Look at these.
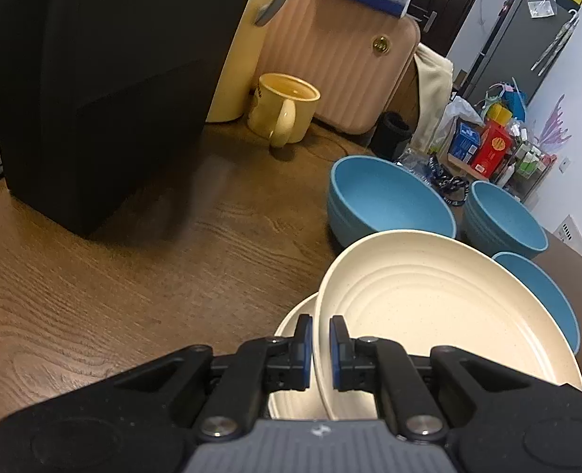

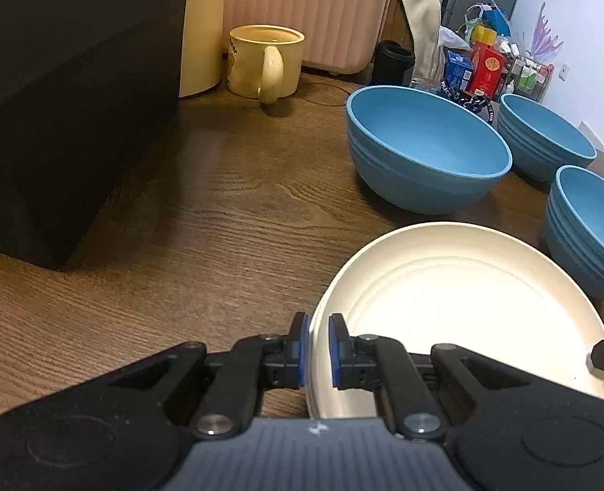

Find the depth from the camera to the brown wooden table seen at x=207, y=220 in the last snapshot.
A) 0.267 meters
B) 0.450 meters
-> A
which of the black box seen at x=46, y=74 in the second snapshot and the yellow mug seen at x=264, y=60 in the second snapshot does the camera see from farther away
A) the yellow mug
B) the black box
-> A
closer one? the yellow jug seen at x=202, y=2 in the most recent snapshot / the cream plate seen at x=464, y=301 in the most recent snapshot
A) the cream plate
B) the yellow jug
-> A
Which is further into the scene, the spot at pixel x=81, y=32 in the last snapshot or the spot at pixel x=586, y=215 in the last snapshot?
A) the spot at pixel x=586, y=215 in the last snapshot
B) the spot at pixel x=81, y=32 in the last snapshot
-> A
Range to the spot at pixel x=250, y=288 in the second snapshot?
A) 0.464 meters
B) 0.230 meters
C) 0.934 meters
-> B
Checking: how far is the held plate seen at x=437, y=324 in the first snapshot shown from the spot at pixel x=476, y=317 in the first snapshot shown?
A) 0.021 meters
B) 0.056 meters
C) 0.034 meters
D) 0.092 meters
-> C
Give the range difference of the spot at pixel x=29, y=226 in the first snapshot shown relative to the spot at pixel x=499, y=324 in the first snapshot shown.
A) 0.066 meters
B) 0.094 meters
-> A
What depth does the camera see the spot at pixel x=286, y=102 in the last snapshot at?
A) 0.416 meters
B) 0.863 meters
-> A
